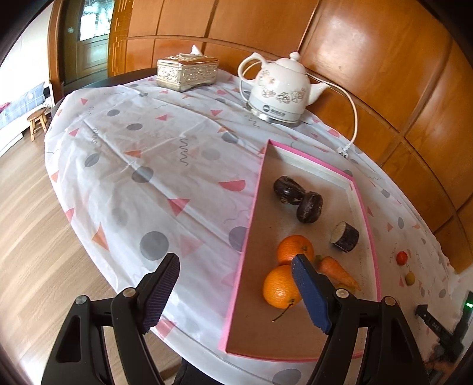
Query: Does the dark brown round fruit near (288, 190) stretch wider than 0.08 m? (Y/N)
Result: N.
Query: what depth is the patterned cloth near (153, 171) at
(Unit: metres)
Result: 0.221 m.
